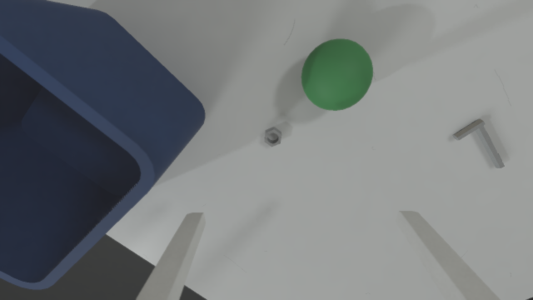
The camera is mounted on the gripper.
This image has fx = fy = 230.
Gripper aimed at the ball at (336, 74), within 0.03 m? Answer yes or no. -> no
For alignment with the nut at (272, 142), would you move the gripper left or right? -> left
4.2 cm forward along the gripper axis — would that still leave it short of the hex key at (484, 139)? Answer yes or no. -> yes
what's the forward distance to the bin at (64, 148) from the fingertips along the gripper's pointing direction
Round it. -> 9 cm
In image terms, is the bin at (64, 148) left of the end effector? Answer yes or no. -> yes
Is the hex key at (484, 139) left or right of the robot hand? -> right
